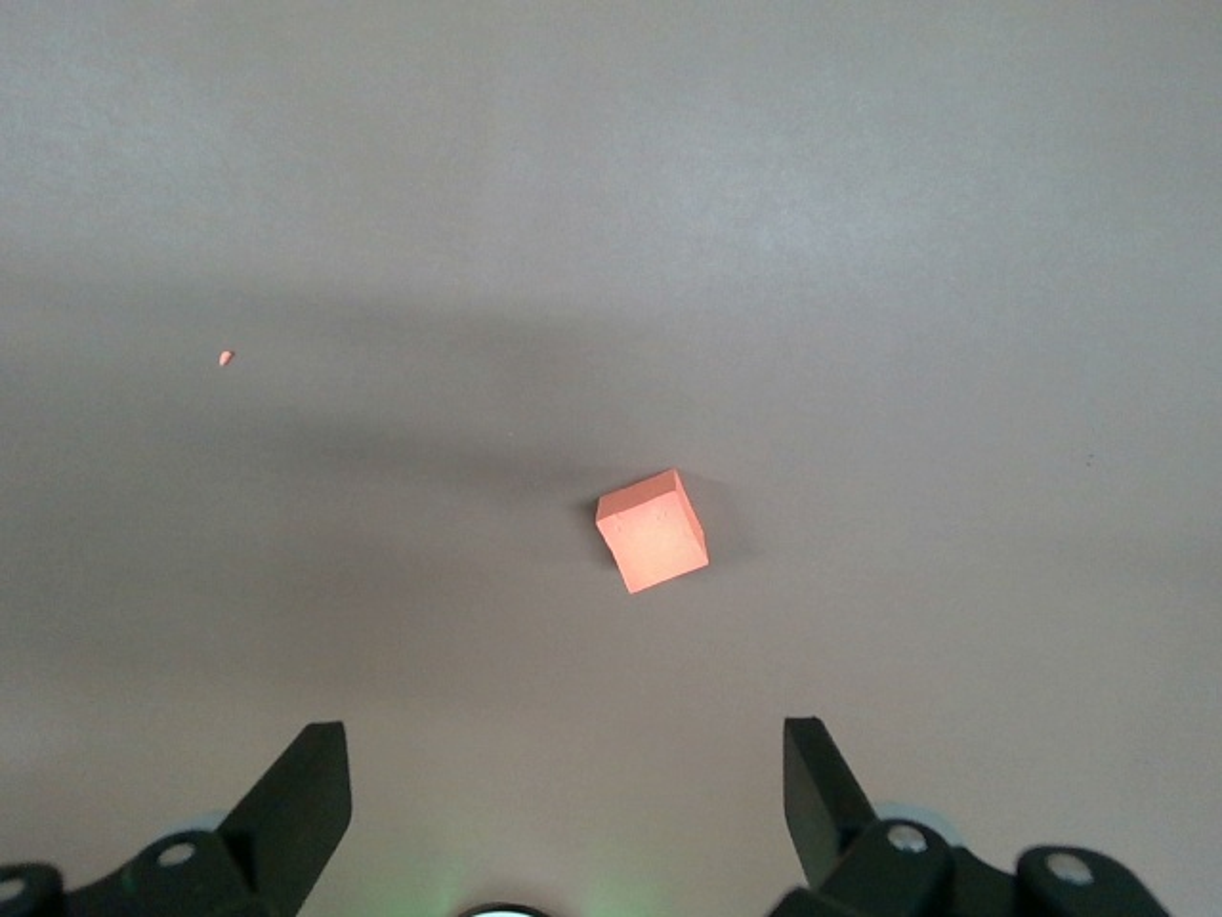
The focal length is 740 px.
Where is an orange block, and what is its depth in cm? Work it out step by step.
Position in the image: (652, 530)
Edges: (633, 485), (669, 578)
Apparent size = √((669 − 633)² + (578 − 485)²) = 100 px
Actual size ≈ 7.2 cm
Distance from the camera = focal length × actual size / apparent size = 740 × 7.2 / 100 = 53.3 cm
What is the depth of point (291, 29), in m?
0.498
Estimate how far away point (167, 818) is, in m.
0.676
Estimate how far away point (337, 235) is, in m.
0.533
